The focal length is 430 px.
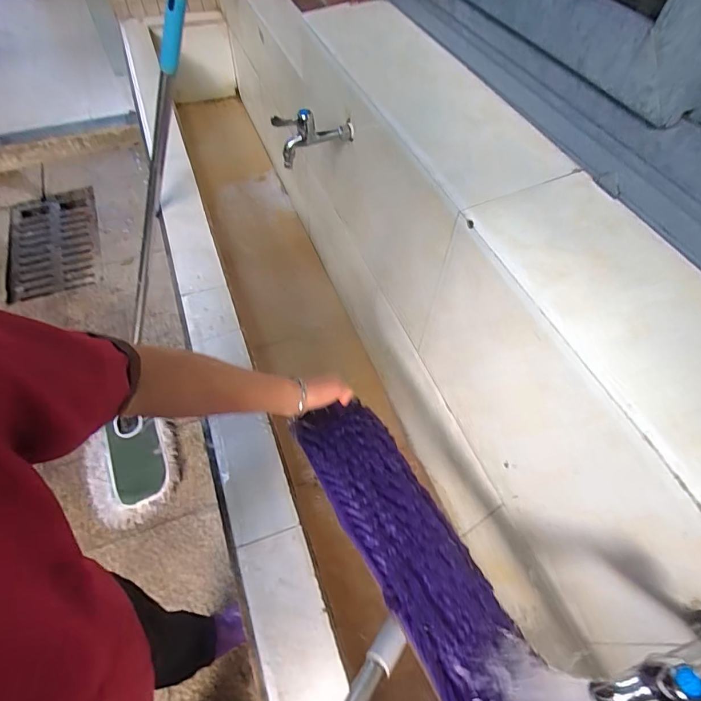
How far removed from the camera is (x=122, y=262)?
6.459 ft

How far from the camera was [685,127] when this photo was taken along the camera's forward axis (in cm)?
40.5

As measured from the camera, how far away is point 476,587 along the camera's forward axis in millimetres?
487

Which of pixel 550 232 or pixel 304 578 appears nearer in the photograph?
pixel 550 232

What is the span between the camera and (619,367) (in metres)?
0.38

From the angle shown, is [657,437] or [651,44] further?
[651,44]

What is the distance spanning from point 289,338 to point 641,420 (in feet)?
2.72

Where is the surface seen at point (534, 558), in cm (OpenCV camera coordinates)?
(24.6, 27.6, 56.9)

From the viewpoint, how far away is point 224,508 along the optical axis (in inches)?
22.75

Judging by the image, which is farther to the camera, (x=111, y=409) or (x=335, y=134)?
(x=335, y=134)

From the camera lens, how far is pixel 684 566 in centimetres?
34.5

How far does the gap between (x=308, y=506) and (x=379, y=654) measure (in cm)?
44.1

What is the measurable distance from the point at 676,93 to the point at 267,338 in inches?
34.29

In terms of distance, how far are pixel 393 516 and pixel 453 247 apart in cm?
33.7

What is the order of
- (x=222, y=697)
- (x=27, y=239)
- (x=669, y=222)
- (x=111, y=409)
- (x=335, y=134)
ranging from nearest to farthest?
(x=111, y=409) < (x=669, y=222) < (x=335, y=134) < (x=222, y=697) < (x=27, y=239)

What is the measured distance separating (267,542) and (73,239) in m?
2.08

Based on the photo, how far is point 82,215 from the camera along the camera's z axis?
2.06 meters

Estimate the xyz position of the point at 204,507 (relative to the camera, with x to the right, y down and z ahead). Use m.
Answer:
(-0.461, 0.496, 1.356)

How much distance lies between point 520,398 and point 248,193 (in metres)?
1.16

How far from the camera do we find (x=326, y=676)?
1.572 ft

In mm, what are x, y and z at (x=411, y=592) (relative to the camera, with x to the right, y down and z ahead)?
(65, 257, 457)

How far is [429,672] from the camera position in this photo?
410 millimetres

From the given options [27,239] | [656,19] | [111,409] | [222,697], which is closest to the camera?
[111,409]
